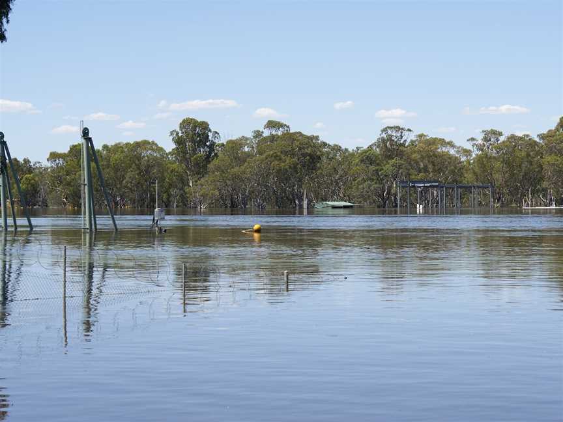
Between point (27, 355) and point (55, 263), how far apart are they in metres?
26.5

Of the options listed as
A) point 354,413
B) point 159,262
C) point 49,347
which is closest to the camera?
point 354,413

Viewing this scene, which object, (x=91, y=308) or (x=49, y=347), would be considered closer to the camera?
(x=49, y=347)

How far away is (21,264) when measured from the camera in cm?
4381

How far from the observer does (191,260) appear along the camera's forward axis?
47.0 metres

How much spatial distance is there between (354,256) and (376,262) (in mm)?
4807

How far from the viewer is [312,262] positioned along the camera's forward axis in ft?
150

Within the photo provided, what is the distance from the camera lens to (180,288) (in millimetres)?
32188

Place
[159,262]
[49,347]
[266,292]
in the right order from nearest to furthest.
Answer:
[49,347]
[266,292]
[159,262]

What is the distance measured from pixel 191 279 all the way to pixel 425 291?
31.5 ft

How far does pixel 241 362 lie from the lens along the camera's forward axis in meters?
18.0

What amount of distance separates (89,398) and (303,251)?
3994 centimetres

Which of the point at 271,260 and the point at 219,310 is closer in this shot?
the point at 219,310

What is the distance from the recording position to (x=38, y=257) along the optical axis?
49.0 metres

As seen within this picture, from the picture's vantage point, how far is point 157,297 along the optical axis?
94.6ft

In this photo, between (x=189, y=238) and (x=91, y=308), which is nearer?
(x=91, y=308)

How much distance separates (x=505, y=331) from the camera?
21.7 meters

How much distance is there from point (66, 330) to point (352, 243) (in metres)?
43.0

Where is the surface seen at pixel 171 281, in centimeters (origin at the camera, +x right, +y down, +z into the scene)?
(-419, 270, 3459)

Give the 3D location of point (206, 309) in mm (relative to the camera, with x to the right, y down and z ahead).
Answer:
(-2154, 2831, 26188)

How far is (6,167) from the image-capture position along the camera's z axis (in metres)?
65.1

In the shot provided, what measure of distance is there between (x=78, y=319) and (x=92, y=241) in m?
44.1

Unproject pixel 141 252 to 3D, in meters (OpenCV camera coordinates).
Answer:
(-8.30, 2.46, 53.88)
